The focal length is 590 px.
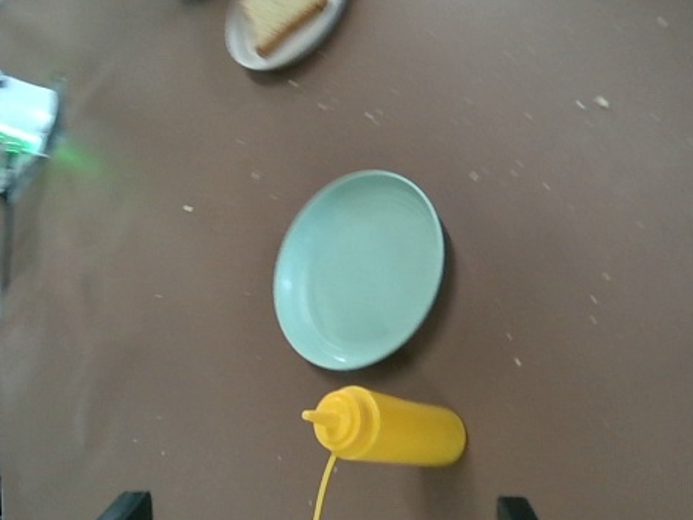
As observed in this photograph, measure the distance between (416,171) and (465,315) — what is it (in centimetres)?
16.0

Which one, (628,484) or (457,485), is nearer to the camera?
(628,484)

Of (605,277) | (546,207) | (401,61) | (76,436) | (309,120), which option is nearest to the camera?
(605,277)

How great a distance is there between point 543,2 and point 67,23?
104.8 centimetres

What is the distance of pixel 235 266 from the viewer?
2.319 ft

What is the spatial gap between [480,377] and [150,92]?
2.386 ft

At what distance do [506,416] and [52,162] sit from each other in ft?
3.182

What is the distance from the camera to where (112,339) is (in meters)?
0.820

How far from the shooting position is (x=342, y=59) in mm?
698

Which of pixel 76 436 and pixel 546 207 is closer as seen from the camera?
pixel 546 207

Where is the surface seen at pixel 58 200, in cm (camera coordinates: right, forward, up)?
(-49.8, 103.6, 10.3)

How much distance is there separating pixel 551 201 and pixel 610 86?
0.107 m

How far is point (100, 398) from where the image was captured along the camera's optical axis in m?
0.797

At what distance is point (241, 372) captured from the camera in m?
0.650

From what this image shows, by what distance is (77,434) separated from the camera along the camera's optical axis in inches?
31.64

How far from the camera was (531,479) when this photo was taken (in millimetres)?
430

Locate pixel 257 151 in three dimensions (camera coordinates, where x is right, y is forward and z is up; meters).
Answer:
(-0.110, 0.743, 0.134)

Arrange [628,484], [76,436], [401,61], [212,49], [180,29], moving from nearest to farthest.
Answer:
1. [628,484]
2. [401,61]
3. [76,436]
4. [212,49]
5. [180,29]

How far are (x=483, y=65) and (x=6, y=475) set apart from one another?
88.4 cm

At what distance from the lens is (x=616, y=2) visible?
0.507 m

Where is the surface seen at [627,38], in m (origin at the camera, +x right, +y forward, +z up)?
(0.235, 0.490, 0.186)

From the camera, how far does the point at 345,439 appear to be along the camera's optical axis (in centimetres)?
36.7

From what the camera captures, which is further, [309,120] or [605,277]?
[309,120]
